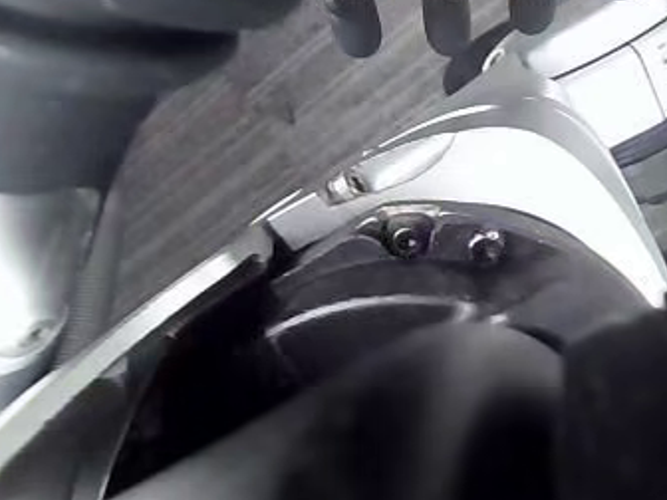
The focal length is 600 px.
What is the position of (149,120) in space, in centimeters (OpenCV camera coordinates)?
(-21.7, -15.7, 77.1)

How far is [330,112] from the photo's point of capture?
0.695 meters

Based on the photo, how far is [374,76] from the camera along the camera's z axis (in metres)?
0.666

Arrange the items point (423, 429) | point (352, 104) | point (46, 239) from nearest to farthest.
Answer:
point (423, 429) → point (46, 239) → point (352, 104)

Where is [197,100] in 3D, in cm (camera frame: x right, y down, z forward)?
(-15.7, -17.7, 74.4)

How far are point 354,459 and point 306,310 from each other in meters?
0.024

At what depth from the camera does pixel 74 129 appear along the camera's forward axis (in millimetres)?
84

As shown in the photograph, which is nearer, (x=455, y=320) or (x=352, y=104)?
(x=455, y=320)

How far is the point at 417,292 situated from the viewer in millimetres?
74

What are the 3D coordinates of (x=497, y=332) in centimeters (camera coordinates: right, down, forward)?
(1.6, 0.8, 5.8)

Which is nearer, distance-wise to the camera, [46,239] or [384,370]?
[384,370]

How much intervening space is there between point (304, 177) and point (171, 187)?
0.176 m

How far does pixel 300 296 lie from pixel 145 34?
1.37 inches

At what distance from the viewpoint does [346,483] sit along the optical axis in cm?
5.8

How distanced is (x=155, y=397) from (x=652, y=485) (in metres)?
0.048

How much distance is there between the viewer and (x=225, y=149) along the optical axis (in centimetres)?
75.0

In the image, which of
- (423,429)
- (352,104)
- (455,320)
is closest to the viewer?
(423,429)

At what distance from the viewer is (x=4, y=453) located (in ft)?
0.140

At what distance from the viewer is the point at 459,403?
4.8cm

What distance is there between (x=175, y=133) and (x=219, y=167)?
0.217 feet

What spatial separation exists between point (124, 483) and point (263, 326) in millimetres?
24

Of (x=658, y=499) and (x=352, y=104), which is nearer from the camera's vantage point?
(x=658, y=499)

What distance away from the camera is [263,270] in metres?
0.080
